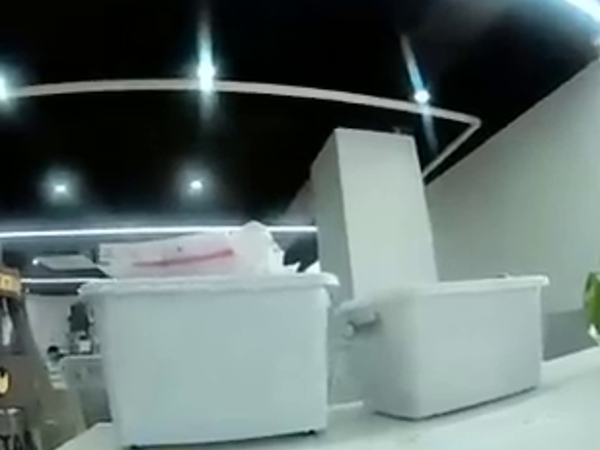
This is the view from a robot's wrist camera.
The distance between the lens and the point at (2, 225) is 4.23 meters.
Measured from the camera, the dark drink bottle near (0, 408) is 0.21 meters away.
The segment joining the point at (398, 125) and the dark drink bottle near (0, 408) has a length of 3.72 meters.
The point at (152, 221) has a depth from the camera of 4.92 meters.
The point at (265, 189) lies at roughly 4.63 meters from the camera.
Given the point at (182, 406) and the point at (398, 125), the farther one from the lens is the point at (398, 125).
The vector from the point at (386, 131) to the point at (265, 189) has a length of 1.59 meters.
